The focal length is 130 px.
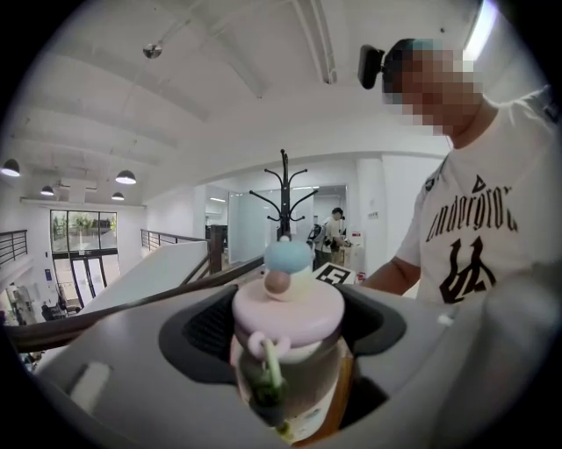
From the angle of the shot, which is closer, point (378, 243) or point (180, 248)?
point (378, 243)

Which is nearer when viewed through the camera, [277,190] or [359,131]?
[359,131]

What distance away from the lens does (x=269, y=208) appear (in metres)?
3.933

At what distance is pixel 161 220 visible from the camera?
3.514m

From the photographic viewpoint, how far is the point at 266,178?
12.563ft

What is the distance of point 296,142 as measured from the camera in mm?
1602

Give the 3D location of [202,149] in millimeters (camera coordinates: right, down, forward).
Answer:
(-1748, -1581, 2369)

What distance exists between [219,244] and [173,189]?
2.148m

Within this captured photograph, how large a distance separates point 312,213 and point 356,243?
1405mm

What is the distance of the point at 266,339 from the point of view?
0.213 ft

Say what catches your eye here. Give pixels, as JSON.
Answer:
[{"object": "small clear drink container", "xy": [287, 330]}, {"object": "thin green strap", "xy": [273, 361]}]

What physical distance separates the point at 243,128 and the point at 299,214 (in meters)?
2.436

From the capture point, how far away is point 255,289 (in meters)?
0.093

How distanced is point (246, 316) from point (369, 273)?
231.7cm

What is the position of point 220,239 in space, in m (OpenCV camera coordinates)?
(-1.194, 0.325, 2.361)

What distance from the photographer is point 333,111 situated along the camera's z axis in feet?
4.704

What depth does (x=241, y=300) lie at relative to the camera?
85 mm

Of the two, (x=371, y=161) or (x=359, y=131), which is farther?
(x=371, y=161)
